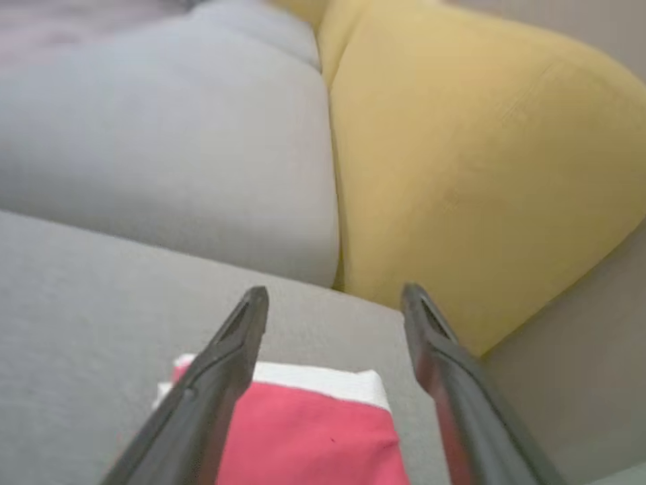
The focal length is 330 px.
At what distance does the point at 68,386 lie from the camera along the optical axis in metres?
0.19

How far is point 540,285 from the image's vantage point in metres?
0.47

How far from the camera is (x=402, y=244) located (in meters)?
0.47

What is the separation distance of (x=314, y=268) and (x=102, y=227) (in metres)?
0.27

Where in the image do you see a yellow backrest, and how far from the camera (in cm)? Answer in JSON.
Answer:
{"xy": [471, 169], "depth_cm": 38.6}

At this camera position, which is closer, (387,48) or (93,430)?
(93,430)

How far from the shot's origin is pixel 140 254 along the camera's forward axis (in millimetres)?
301

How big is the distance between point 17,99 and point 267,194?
0.35 m

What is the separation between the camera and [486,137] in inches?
14.73

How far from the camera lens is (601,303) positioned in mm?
462

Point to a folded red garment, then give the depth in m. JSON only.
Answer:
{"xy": [309, 438], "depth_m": 0.184}

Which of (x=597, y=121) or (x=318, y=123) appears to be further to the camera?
(x=318, y=123)

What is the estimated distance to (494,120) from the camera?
0.37 metres

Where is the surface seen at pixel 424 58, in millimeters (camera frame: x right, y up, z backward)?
(166, 298, -556)

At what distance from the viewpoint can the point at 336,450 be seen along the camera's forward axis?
0.18 meters

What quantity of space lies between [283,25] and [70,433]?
2233mm

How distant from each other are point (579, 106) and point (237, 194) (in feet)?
1.35

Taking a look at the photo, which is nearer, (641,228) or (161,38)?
(641,228)

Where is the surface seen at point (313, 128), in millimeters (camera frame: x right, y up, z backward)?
(-21, 267, -805)
